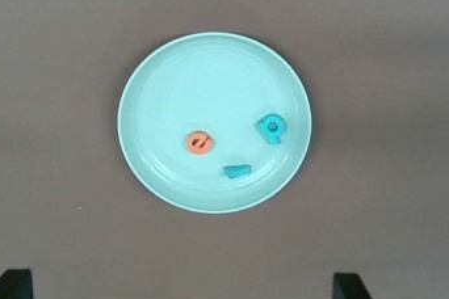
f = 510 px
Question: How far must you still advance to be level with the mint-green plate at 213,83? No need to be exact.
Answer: About 37 centimetres.

